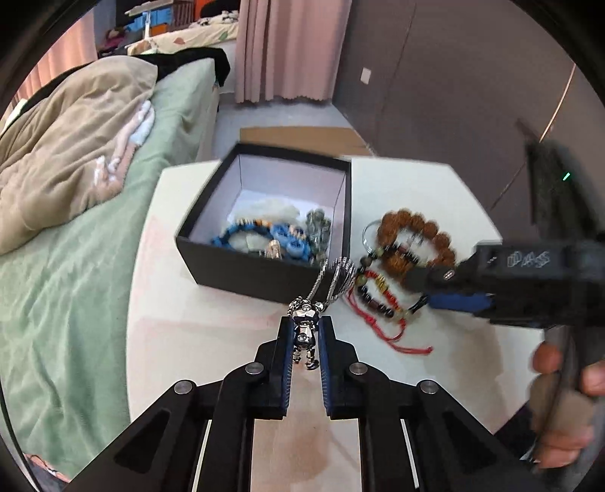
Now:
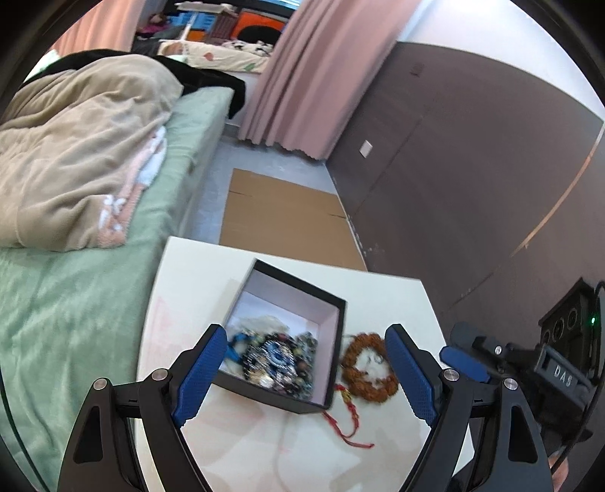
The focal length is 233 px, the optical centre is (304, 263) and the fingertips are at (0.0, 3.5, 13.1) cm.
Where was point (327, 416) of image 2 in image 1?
[361, 313]
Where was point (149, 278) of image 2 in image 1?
[145, 207]
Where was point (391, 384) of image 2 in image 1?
[445, 262]
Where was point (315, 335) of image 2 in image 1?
[329, 217]
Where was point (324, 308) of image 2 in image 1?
[331, 182]
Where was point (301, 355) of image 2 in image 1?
[314, 237]
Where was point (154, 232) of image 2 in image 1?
[149, 174]
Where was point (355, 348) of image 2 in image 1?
[385, 231]
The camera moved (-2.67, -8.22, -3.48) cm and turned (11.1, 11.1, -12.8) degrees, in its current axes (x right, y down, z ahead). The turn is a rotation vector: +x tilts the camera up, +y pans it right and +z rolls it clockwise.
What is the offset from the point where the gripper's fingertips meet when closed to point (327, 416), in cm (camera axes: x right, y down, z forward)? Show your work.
Same point in image 1: (361, 313)
Lens distortion: too large to triangulate
Depth by eye ≈ 20.3 cm
Right of the camera ≈ 2.4 cm
Down from the camera ≈ 15.9 cm
Offset = (right, down, depth) - fingertips = (2.4, 15.9, 20.3) - (0.0, 3.5, 13.1) = (2.4, 12.4, 7.2) cm
Between the fingers? no
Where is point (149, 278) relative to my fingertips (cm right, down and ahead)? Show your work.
Same point in image 1: (145, 207)
Lens distortion: too large to triangulate
Depth by eye ≈ 23.2 cm
Right of the camera ≈ -18.3 cm
Down from the camera ≈ 1.9 cm
Offset = (right, down, depth) - fingertips = (-18.3, 1.9, 23.2) - (0.0, 3.5, 13.1) = (-18.3, -1.6, 10.1) cm
Between the fingers? no
